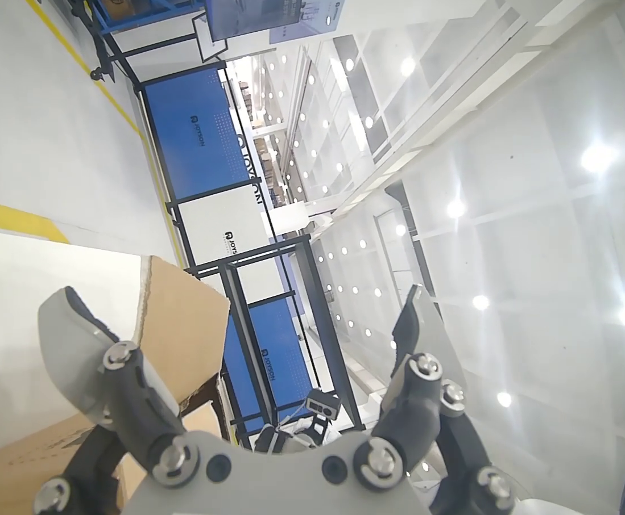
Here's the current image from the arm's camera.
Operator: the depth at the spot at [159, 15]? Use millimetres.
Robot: approx. 2195mm
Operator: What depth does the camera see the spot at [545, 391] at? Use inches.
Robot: approx. 151.5in
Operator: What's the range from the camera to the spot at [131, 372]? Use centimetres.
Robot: approx. 6.9cm
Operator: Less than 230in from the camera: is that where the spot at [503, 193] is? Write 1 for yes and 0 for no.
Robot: 1
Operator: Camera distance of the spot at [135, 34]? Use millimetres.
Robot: approx. 2462mm
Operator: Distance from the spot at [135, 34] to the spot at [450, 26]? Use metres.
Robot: approx. 4.462m
